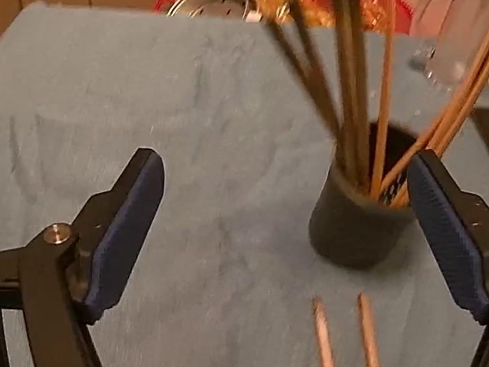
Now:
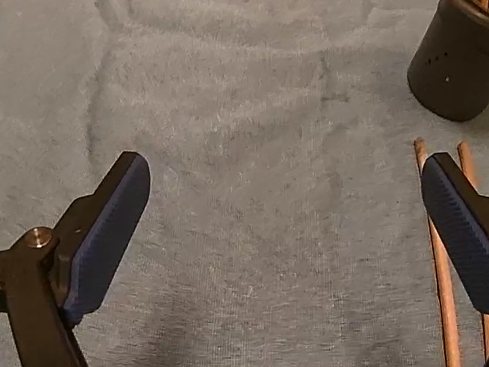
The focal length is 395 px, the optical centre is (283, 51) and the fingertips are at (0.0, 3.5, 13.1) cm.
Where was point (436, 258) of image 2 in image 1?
out of view
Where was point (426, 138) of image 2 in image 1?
[325, 293]
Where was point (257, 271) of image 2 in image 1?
out of view
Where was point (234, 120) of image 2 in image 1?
[139, 296]
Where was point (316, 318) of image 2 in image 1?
out of view
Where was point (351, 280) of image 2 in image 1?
out of view
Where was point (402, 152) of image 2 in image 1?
[300, 311]
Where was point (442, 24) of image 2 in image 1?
[331, 195]
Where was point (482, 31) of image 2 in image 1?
[366, 211]
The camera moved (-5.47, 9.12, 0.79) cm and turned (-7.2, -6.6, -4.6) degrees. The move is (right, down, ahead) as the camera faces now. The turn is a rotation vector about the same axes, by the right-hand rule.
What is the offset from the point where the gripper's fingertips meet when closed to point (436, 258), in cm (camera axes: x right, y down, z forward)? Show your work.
Same point in image 1: out of view, so can't triangulate
Estimated depth ≈ 19.6 cm
Right of the camera ≈ 9.0 cm
Down from the camera ≈ 12.1 cm
From the fingertips = (right, down, depth) − fingertips = (9.0, 12.1, 19.6) − (0.0, 3.5, 13.1) = (9.0, 8.6, 6.5) cm
Between the fingers? no
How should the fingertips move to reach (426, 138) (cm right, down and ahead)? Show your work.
Same point in image 1: (325, 293)
Lens distortion: too large to triangulate
Estimated depth ≈ 26.6 cm
Right of the camera ≈ 10.3 cm
Down from the camera ≈ 6.2 cm
From the fingertips = (right, down, depth) − fingertips = (10.3, 6.2, 26.6) − (0.0, 3.5, 13.1) = (10.3, 2.7, 13.5) cm
Between the fingers? no
